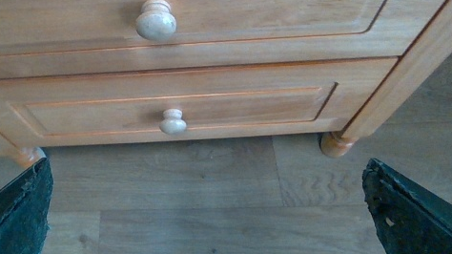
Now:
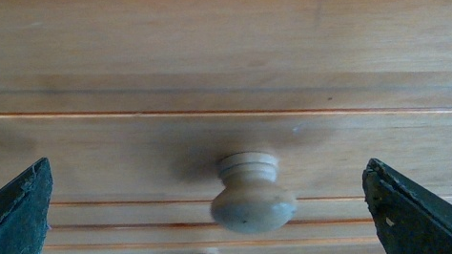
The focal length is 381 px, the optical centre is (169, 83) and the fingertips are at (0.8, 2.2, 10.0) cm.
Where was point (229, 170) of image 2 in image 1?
[144, 8]
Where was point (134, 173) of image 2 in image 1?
[103, 18]
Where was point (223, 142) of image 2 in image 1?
out of view
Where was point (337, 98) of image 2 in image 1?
out of view
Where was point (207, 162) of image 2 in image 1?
[135, 8]
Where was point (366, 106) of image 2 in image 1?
out of view
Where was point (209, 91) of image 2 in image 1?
out of view
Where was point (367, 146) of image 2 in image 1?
out of view
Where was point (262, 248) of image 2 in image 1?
[207, 102]
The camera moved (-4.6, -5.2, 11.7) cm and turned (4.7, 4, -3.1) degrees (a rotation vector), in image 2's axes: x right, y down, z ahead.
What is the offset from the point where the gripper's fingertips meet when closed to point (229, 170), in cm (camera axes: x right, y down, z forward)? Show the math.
Match in image 1: (144, 8)
Lens distortion: small
Corrected for the turn = (144, 8) rotated by (-4.7, -4, 3.1) degrees = (121, 38)
Shift in y = 38 - 170 = -132 px
Pixels from centre = 38 - 83 = -45 px
Depth = (focal length * move down - pixels from centre * move ahead) / shift = (381 * (-5.2) - (-45) * 11.7) / (-132) = (-1981.2 - (-526.5)) / (-132) = -1454.7 / (-132) = 11.0 cm
Right of the camera = (x - centre x) * depth / focal length = (229 - 169) * 11.0 / 381 = 1.7 cm
Down from the camera = (y - centre y) * depth / focal length = (170 - 83) * 11.0 / 381 = 2.5 cm
From the fingertips = (right, down, depth) - fingertips = (1.7, 2.5, 11.0) - (0.8, 2.2, 10.0) = (0.9, 0.3, 1.0) cm
Would closing now pinch that exact spot? maybe
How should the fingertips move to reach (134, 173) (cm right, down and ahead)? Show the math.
Match in image 1: (103, 18)
Lens distortion: small
Corrected for the turn = (103, 18) rotated by (-4.7, -4, 3.1) degrees = (79, 45)
Shift in y = 45 - 173 = -128 px
Pixels from centre = 45 - 83 = -38 px
Depth = (focal length * move down - pixels from centre * move ahead) / shift = (381 * (-5.2) - (-38) * 11.7) / (-128) = (-1981.2 - (-444.6)) / (-128) = -1536.6 / (-128) = 12.0 cm
Right of the camera = (x - centre x) * depth / focal length = (134 - 169) * 12.0 / 381 = -1.1 cm
Down from the camera = (y - centre y) * depth / focal length = (173 - 83) * 12.0 / 381 = 2.8 cm
From the fingertips = (right, down, depth) - fingertips = (-1.1, 2.8, 12.0) - (0.8, 2.2, 10.0) = (-1.9, 0.6, 2.0) cm
Would closing now pinch that exact spot? maybe
